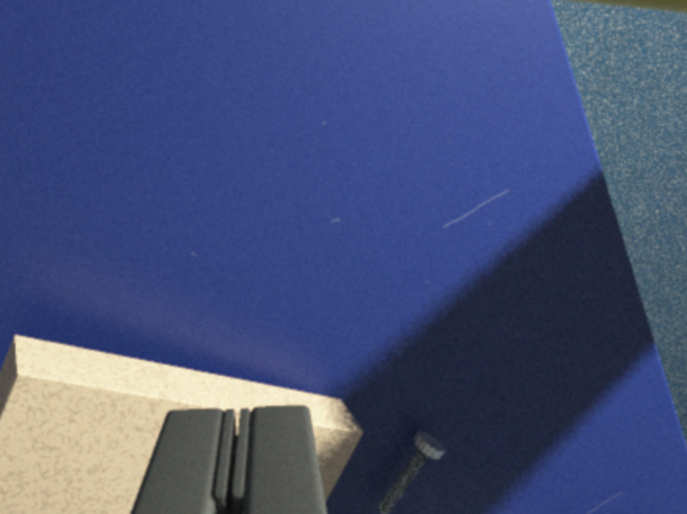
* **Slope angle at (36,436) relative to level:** 8°
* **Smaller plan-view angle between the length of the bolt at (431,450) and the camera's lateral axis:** 56°
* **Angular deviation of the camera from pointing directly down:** 29°
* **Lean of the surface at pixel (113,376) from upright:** 0°
